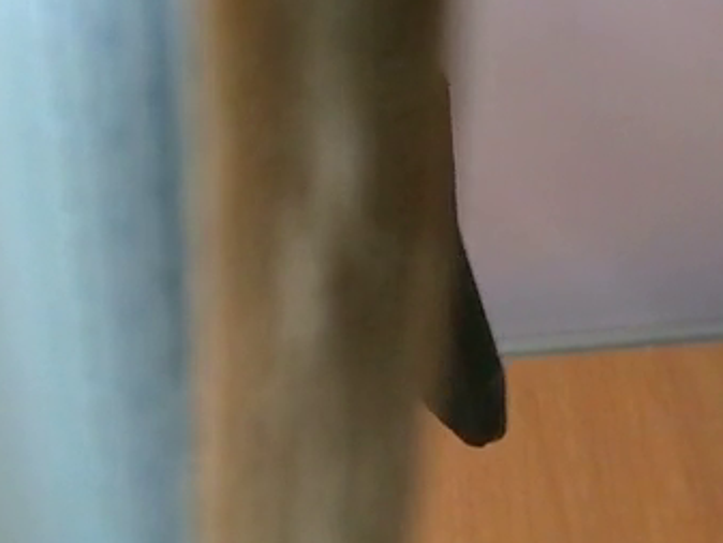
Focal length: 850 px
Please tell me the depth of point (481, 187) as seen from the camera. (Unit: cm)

67.9 centimeters

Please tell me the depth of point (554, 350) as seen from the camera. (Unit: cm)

71.5 centimeters

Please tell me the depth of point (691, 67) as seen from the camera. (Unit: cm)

61.0 centimeters

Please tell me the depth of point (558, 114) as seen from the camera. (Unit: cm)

63.6 centimeters

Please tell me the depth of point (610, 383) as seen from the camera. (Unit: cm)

65.9 centimeters

